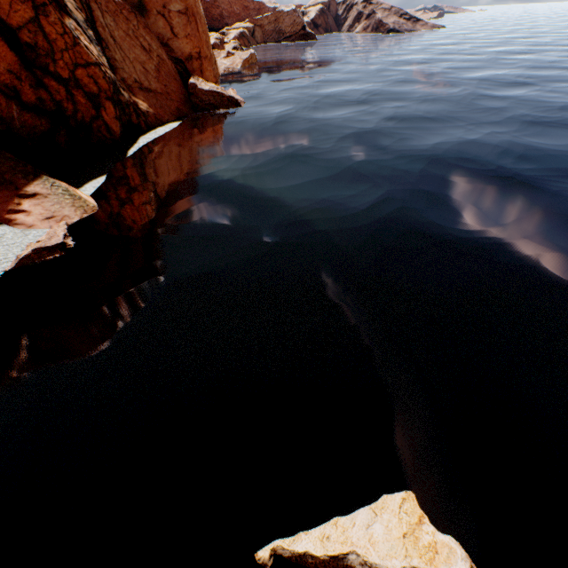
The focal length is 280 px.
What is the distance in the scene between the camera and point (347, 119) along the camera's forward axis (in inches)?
1003

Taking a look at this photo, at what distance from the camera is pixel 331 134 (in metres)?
22.7

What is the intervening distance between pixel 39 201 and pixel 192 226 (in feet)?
26.5

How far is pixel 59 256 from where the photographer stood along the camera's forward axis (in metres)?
12.5

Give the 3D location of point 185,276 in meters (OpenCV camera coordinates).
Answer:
(-3.88, -0.30, 11.13)

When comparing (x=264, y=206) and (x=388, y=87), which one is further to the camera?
(x=388, y=87)

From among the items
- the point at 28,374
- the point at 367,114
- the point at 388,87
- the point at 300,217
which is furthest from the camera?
the point at 388,87

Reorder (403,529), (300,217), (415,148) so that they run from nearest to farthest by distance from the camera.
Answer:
(403,529) → (300,217) → (415,148)

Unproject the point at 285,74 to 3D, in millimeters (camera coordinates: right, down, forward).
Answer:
(209, -32818, 44594)

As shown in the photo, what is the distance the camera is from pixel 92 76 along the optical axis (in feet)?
65.0

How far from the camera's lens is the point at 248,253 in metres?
12.0

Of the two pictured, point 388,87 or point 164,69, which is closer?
point 164,69

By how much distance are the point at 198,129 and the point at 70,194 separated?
47.0 feet

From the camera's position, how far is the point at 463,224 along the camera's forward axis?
1283cm

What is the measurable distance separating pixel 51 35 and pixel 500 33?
362ft

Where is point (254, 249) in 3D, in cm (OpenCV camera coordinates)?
(-128, -147, 1219)

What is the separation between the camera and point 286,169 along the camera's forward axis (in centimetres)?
1814

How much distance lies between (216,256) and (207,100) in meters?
25.4

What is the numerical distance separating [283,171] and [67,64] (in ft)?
52.0

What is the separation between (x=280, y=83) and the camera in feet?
129

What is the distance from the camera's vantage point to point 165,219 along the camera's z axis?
14.3 metres

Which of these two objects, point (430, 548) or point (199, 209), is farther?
point (199, 209)

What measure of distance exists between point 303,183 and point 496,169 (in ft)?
37.5
